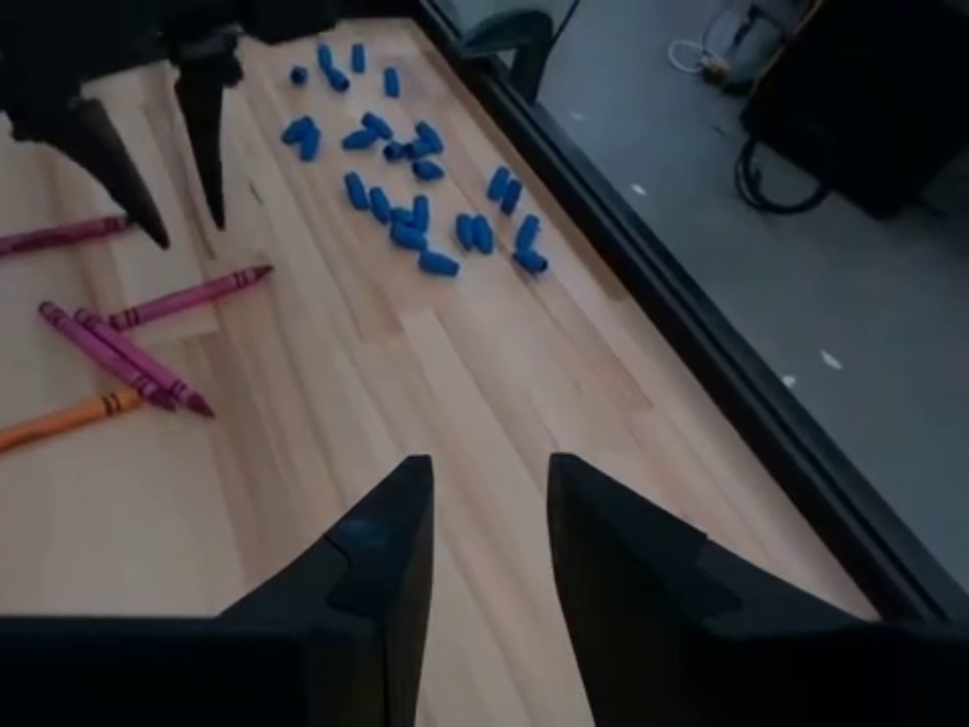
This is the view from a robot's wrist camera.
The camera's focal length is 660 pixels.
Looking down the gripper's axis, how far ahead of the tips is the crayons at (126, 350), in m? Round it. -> About 0.21 metres.
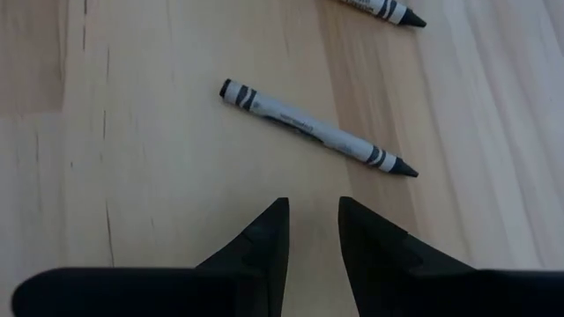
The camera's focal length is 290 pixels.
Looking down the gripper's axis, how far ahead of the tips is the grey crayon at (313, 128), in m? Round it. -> About 0.02 metres.
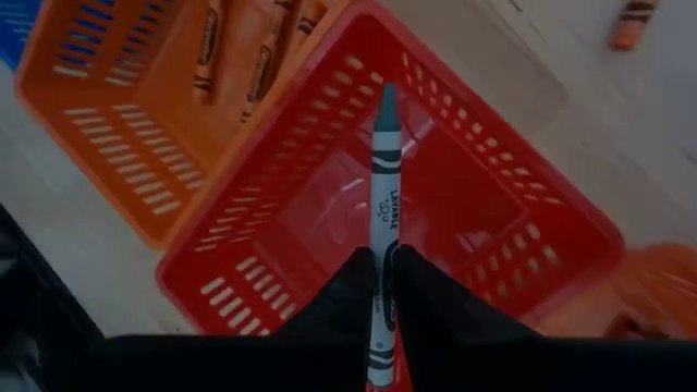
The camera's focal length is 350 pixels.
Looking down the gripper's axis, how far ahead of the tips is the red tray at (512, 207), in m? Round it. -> About 0.05 metres.
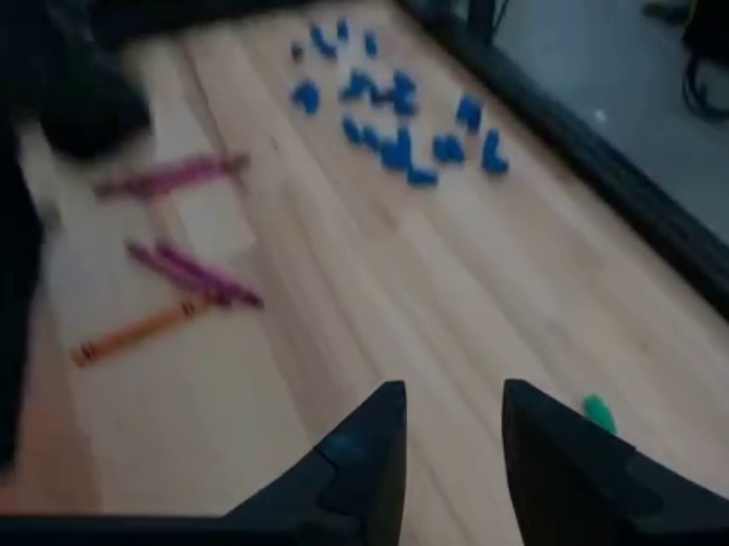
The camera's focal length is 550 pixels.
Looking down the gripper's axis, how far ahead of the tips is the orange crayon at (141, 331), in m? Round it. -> About 0.21 metres.
